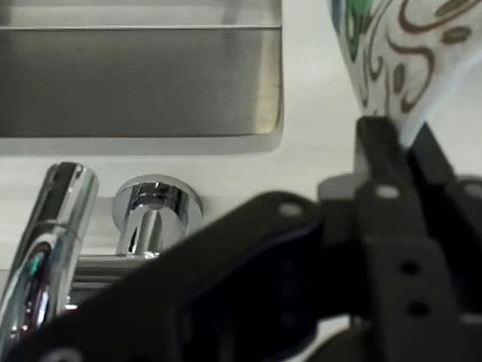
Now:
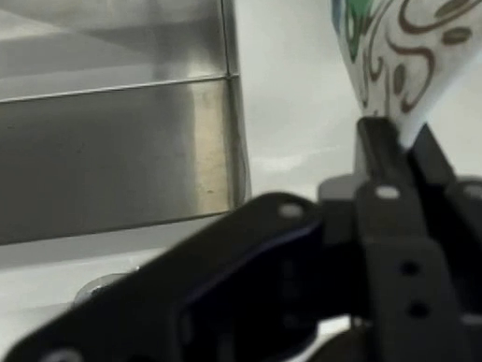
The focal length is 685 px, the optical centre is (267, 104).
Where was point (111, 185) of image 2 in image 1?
[164, 104]
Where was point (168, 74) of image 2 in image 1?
[229, 18]
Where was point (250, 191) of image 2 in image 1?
[286, 109]
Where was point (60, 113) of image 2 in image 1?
[127, 43]
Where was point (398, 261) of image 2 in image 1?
on the gripper
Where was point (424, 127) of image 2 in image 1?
on the gripper
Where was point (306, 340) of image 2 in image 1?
on the gripper
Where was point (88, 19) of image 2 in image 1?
out of view
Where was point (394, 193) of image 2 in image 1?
on the gripper
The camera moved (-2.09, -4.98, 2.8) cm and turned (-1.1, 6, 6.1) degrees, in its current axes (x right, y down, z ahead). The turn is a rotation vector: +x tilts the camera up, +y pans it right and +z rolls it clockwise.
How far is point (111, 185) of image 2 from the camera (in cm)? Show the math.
Same point in image 1: (164, 104)
Lens distortion: small
With the camera's turn undone = (164, 104) rotated by (1.1, -6, -6.1) degrees = (89, 106)
Disparity in y = 106 - 185 = -79 px
Pixels from centre = 106 - 104 = 2 px
Depth = (focal length * move down - pixels from centre * move ahead) / disparity = (685 * (-4.98) - 2 * 2.8) / (-79) = (-3411.3 - 5.6) / (-79) = -3416.9 / (-79) = 43.3 cm
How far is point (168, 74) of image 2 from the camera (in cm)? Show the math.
Same point in image 1: (229, 18)
Lens distortion: small
With the camera's turn undone = (229, 18) rotated by (1.1, -6, -6.1) degrees = (146, 12)
Disparity in y = 12 - 74 = -62 px
Pixels from centre = 12 - 104 = -92 px
Depth = (focal length * move down - pixels from centre * move ahead) / disparity = (685 * (-4.98) - (-92) * 2.8) / (-62) = (-3411.3 - (-257.6)) / (-62) = -3153.7 / (-62) = 50.9 cm
